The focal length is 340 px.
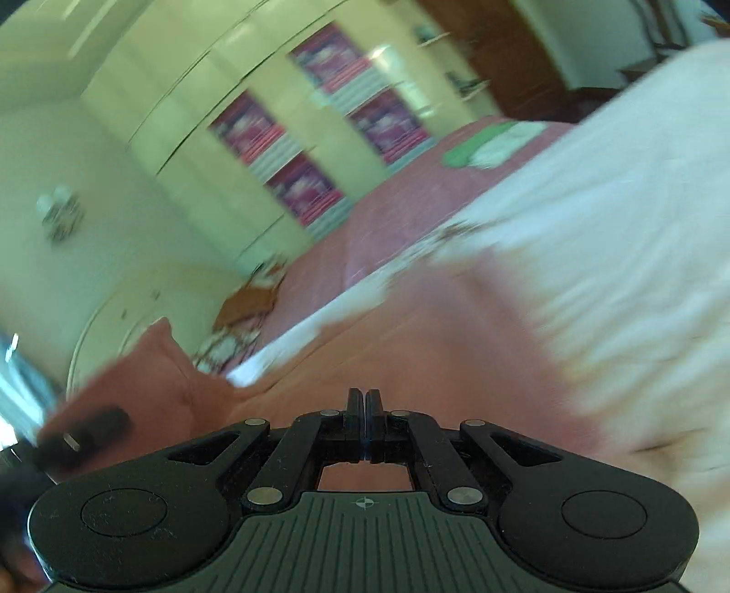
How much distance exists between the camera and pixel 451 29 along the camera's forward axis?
1915 mm

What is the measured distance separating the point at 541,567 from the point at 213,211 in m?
2.631

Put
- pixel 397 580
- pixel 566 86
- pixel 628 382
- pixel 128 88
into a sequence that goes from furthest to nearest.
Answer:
pixel 566 86 > pixel 128 88 > pixel 628 382 > pixel 397 580

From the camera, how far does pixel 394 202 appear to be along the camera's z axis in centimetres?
137.8

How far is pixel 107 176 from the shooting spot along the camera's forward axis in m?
1.652

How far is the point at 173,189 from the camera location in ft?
6.952

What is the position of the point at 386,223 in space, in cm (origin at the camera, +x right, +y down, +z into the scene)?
(7.7, -35.8, 127.1)

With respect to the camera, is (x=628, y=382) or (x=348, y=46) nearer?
(x=628, y=382)

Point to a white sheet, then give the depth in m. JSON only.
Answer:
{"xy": [615, 227], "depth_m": 0.180}

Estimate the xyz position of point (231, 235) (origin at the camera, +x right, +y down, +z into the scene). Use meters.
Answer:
(-1.007, -0.615, 2.375)

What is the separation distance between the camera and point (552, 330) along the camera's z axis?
17.3cm

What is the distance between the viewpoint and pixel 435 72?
5.965 ft

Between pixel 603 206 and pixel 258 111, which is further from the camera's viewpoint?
pixel 258 111

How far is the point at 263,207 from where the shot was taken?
2288 millimetres

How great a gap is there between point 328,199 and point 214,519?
240.5cm

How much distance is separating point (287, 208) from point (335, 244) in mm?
838

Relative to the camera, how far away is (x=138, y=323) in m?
1.403

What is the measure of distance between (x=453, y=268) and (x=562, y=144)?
0.198 m

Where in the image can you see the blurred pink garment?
(434, 346)
